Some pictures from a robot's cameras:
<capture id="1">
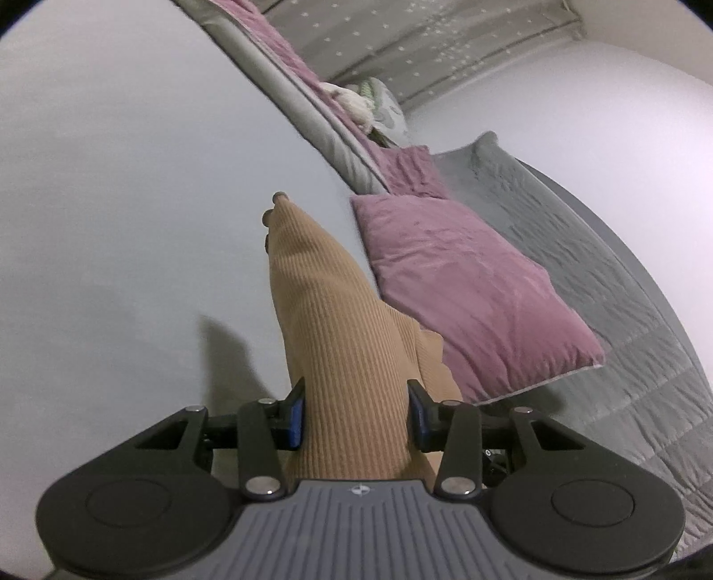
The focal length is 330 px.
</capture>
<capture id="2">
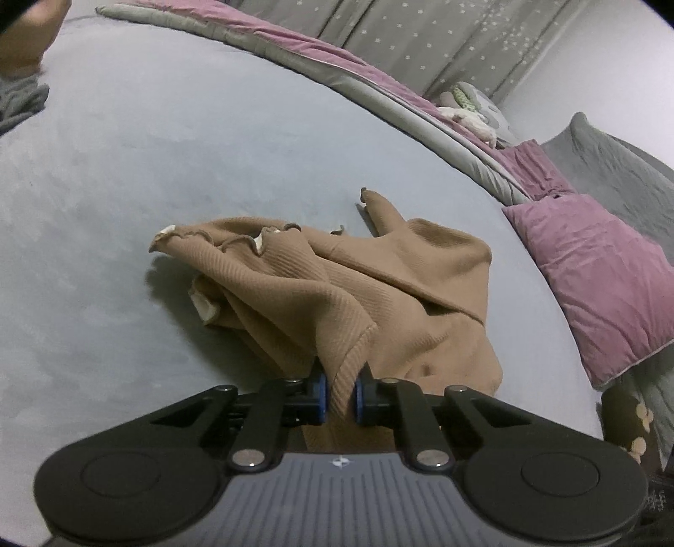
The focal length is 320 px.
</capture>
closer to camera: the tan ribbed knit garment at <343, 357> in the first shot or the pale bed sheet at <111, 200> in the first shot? The tan ribbed knit garment.
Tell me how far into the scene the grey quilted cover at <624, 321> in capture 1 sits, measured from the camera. 64.0 centimeters.
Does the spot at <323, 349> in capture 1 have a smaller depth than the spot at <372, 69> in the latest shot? Yes.
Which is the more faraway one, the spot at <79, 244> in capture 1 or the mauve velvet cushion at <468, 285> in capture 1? The mauve velvet cushion at <468, 285> in capture 1.
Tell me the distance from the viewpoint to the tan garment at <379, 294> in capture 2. 19.8 centimeters.
